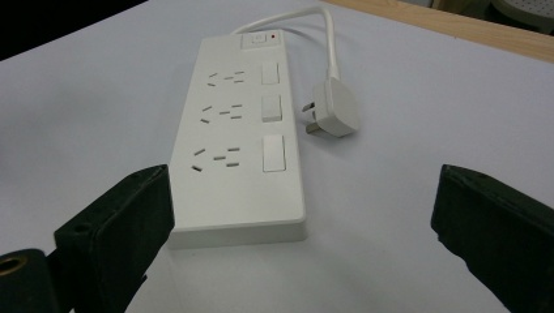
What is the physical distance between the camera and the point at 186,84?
28.6cm

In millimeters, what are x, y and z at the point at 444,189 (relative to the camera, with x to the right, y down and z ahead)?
(49, 10, 83)

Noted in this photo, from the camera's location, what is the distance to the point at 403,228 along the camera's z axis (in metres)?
0.169

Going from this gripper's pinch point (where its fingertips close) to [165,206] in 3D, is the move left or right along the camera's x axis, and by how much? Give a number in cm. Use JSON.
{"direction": "left", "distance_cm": 4.1}

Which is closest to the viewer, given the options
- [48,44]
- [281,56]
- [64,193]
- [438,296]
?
[438,296]

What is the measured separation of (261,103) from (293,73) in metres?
0.082

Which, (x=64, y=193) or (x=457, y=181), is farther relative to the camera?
(x=64, y=193)

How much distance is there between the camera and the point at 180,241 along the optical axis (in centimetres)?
16.6

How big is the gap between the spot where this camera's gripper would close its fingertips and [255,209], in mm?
56

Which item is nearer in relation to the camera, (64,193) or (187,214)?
(187,214)

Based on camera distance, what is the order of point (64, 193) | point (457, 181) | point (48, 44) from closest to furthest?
point (457, 181) → point (64, 193) → point (48, 44)

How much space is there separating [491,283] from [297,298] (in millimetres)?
100

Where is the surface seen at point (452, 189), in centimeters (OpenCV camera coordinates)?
(5.0, 1.0, 8.0)

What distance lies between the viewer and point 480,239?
2.91 inches

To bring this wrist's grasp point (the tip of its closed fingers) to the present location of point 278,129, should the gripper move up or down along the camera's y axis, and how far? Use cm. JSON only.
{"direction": "up", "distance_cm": 2.5}

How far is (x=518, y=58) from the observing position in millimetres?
260

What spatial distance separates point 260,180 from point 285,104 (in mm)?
69

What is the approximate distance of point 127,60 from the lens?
1.075 feet

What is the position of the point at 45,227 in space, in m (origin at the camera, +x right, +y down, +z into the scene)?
(-0.159, 0.049, 0.194)

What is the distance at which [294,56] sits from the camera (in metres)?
0.299

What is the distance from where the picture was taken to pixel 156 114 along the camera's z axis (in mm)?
261

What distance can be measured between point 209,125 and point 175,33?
21.9 centimetres

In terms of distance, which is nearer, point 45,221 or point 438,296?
point 438,296

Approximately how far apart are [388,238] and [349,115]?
89mm

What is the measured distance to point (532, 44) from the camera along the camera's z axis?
0.299m

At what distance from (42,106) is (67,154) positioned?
92 mm

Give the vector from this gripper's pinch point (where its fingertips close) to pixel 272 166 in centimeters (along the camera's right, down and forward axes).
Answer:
(-1.1, 0.0, 6.4)
